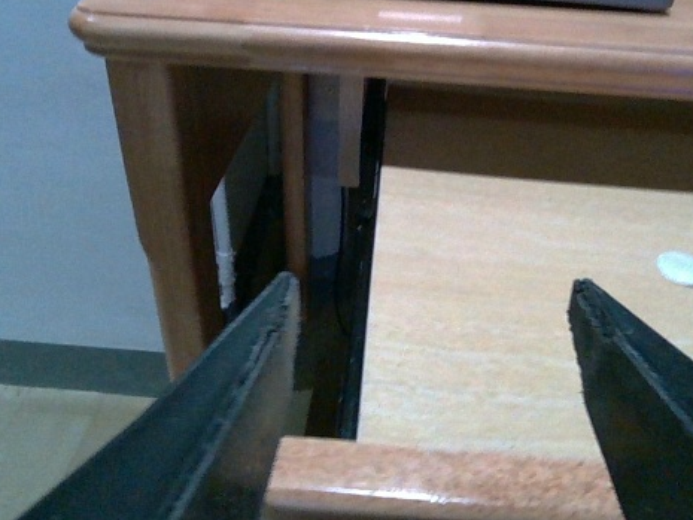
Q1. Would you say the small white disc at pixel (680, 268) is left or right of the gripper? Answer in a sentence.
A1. With the gripper as reference, the small white disc at pixel (680, 268) sits to the right.

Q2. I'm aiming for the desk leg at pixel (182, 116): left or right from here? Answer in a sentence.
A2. To center on the desk leg at pixel (182, 116), the arm must translate left.

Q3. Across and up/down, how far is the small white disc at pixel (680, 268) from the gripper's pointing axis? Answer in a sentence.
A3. The in-plane displacement from the gripper axis to the small white disc at pixel (680, 268) amounts to 5.3 inches to the right and 4.4 inches down.

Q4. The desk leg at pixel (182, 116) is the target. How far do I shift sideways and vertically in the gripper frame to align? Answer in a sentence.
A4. The in-plane displacement from the gripper axis to the desk leg at pixel (182, 116) amounts to 5.0 inches to the left and 3.2 inches down.

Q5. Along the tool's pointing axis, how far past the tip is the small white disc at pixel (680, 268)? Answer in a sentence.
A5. In the pointing direction, the distance still to close between the jaws and the small white disc at pixel (680, 268) is 5.7 inches.

